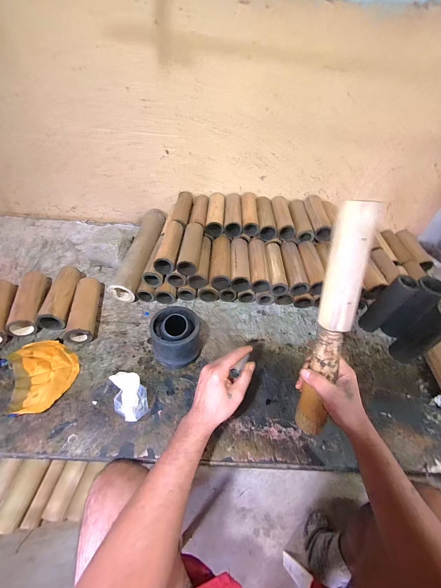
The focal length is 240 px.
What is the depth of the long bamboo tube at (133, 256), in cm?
75.7
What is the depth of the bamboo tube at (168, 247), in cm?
66.0
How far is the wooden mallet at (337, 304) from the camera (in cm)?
35.6
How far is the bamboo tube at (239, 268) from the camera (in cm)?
69.6
